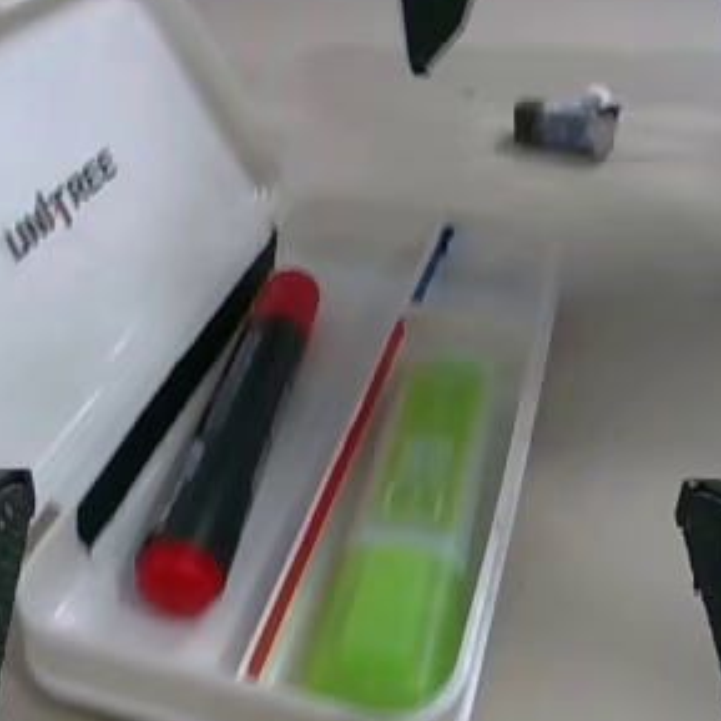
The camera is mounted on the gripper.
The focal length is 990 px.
> Is it accurate to tell a viewer of this photo that the lime-green marker near (385, 642) sits on the left side of the red-and-black marker near (185, 555)?
no
> Trimming a strip off just one side edge, which side, right or left, would you crop to cut out the lime-green marker near (385, 642) but keep the red-and-black marker near (185, 555)?
right
